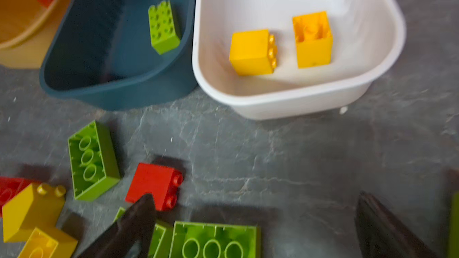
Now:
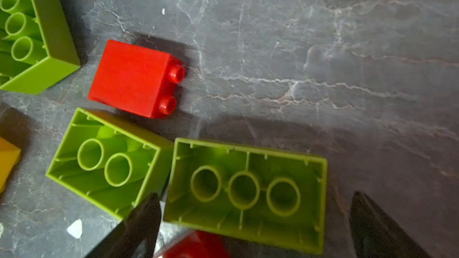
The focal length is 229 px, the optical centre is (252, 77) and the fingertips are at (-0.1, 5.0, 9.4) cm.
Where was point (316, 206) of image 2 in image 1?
[251, 257]
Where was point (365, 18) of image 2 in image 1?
[286, 135]
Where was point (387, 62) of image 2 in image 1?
[299, 162]
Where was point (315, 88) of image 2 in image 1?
[259, 182]
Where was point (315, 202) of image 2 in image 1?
[250, 255]
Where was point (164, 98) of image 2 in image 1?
[169, 196]
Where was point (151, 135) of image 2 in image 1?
[161, 222]
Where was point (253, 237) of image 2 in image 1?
out of view
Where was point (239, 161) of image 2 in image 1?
[210, 233]
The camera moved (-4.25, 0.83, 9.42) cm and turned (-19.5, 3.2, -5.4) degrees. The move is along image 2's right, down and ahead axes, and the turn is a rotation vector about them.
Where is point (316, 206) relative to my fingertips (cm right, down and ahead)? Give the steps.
In image 1: (251, 257)
Lens distortion: small
Without the rotation = (251, 257) rotated by (19.5, -3.2, 5.4) degrees = (229, 154)
Disparity in x = 229 - 316 = -87 px
Pixels from centre = 229 - 252 = -23 px
Depth = (focal length * move right - pixels from centre * move ahead) / disparity = (229 * (-4.25) - (-23) * 9.42) / (-87) = (-973.25 - (-216.66)) / (-87) = -756.59 / (-87) = 8.7 cm
Right of the camera: about 2.4 cm
Down from the camera: about 4.6 cm
Offset = (right, down, depth) - fingertips = (2.4, 4.6, 8.7) - (-0.1, 5.0, 9.4) = (2.5, -0.4, -0.7) cm
Between the fingers? maybe
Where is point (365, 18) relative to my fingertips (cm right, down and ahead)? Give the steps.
In image 1: (286, 135)
Lens distortion: small
Without the rotation = (286, 135) rotated by (19.5, -3.2, 5.4) degrees = (270, 58)
Disparity in x = 270 - 365 = -95 px
Pixels from centre = 270 - 252 = 18 px
Depth = (focal length * move right - pixels from centre * move ahead) / disparity = (229 * (-4.25) - 18 * 9.42) / (-95) = (-973.25 - 169.56) / (-95) = -1142.81 / (-95) = 12.0 cm
Right of the camera: about 6.0 cm
Down from the camera: about -2.9 cm
Offset = (right, down, depth) - fingertips = (6.0, -2.9, 12.0) - (-0.1, 5.0, 9.4) = (6.1, -7.9, 2.6) cm
Between the fingers? no
